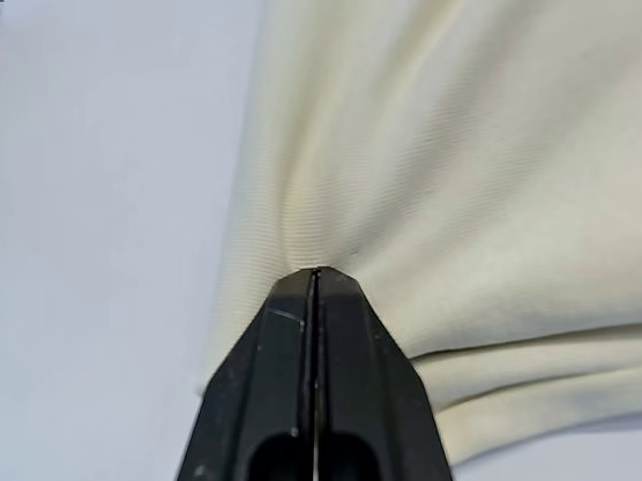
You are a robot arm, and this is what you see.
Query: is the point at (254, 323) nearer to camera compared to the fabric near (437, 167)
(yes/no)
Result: yes
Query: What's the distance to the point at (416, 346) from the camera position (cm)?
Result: 8.3
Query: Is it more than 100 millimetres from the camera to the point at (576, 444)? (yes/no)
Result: no
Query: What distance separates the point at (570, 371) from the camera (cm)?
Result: 7.6
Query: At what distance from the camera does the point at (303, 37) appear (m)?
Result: 0.099
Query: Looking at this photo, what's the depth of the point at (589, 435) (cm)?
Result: 7.1
